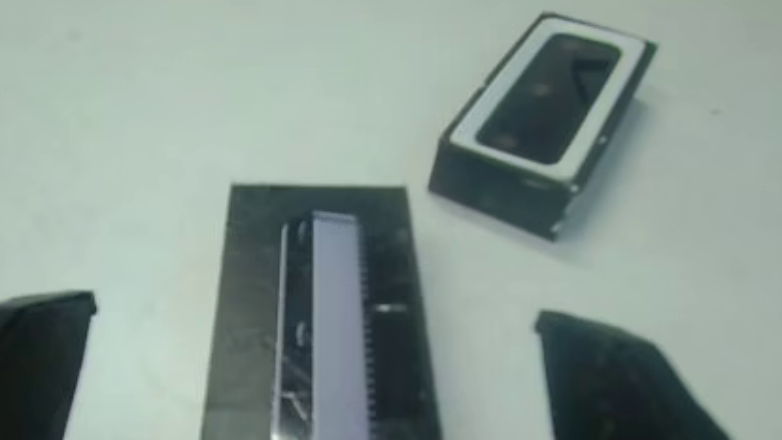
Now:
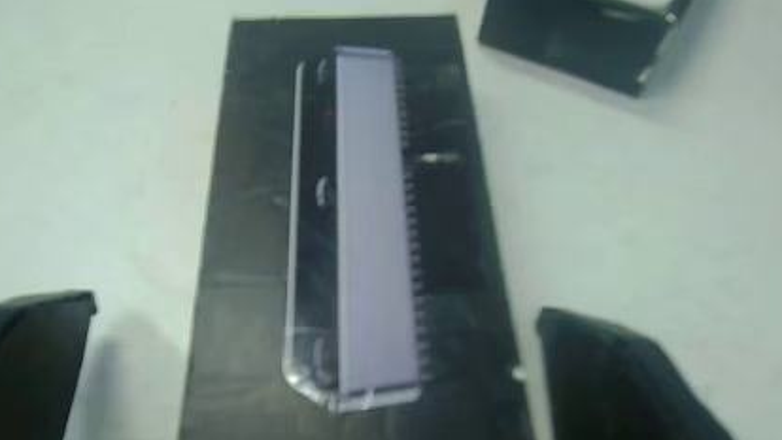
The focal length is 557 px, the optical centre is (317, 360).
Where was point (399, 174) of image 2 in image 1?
[360, 321]
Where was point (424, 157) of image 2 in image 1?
[379, 307]
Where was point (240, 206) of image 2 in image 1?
[237, 348]
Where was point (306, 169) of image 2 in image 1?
[289, 314]
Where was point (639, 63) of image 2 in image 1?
[552, 218]
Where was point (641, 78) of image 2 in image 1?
[554, 229]
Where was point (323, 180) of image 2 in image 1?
[302, 324]
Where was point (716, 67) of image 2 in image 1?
[618, 215]
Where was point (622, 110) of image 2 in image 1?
[541, 252]
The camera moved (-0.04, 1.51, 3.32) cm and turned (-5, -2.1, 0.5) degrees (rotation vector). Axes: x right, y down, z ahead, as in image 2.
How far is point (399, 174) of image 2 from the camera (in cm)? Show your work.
In image 1: (360, 321)
Lens distortion: small
Without the rotation = (360, 321) rotated by (5, 2.1, -0.5) degrees = (381, 271)
Shift in y = 271 − 174 = 97 px
Pixels from centre = 271 − 360 = -89 px
Depth = (focal length × move down − pixels from centre × move ahead) ÷ shift = (557 × 1.51 − (-89) × 3.32) ÷ 97 = (841.07 − (-295.48)) ÷ 97 = 1136.55 ÷ 97 = 11.7 cm
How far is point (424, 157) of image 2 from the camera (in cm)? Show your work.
In image 1: (379, 307)
Lens distortion: small
Without the rotation = (379, 307) rotated by (5, 2.1, -0.5) degrees = (400, 256)
Shift in y = 256 − 157 = 99 px
Pixels from centre = 256 − 360 = -104 px
Depth = (focal length × move down − pixels from centre × move ahead) ÷ shift = (557 × 1.51 − (-104) × 3.32) ÷ 99 = (841.07 − (-345.28)) ÷ 99 = 1186.35 ÷ 99 = 12.0 cm
